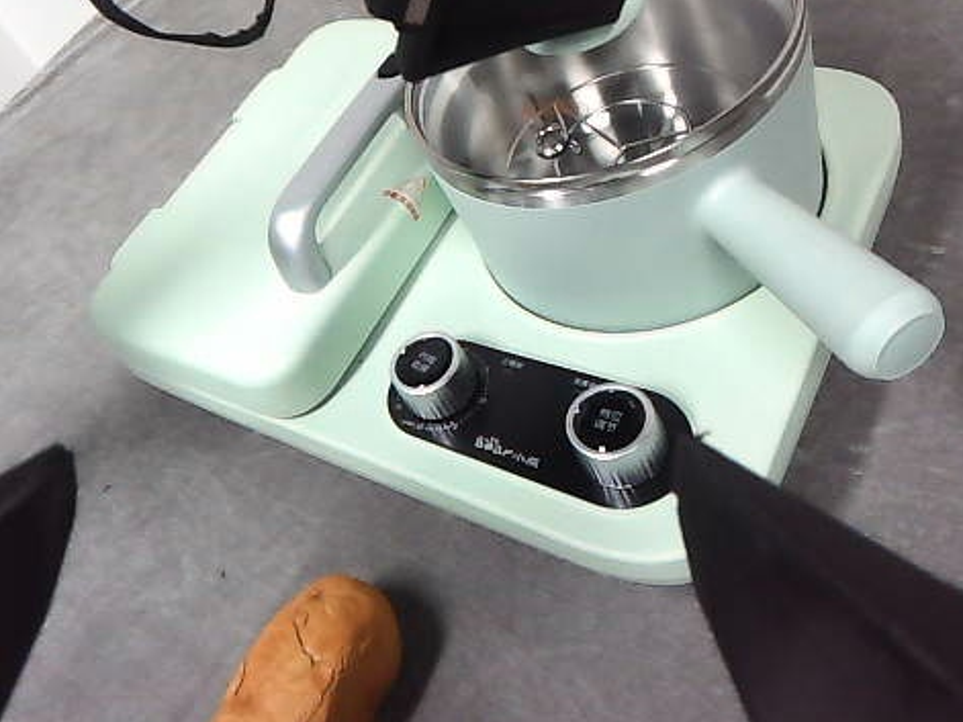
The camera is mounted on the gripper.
<question>What planar move lines the claw up with the potato @ (x=309, y=684), no forward motion? I need it in inches. No need to be exact.</question>
<answer>1 inch to the left / 8 inches down.</answer>
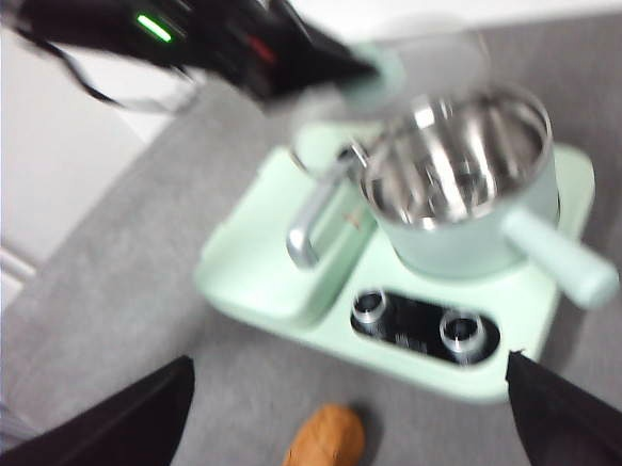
<question>What planar move lines the claw up with the potato @ (x=325, y=450), no forward motion? I need it in inches. No need to be exact.</question>
<answer>1 inch to the left / 8 inches down.</answer>
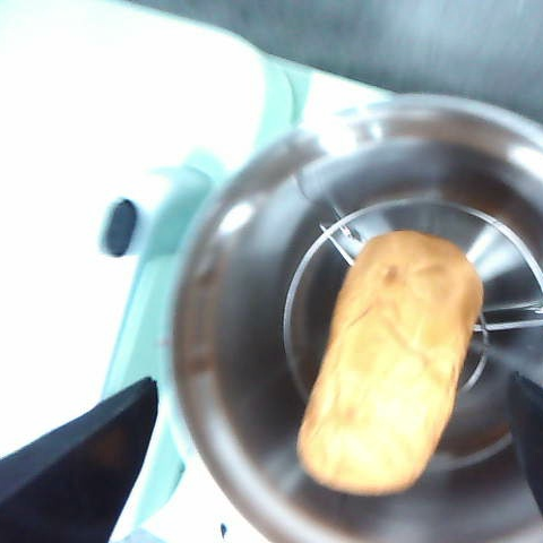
<question>What planar move lines the claw up with the potato @ (x=379, y=410), no forward motion? I need it in inches. No need to be exact.</question>
<answer>1 inch to the right / 1 inch down.</answer>
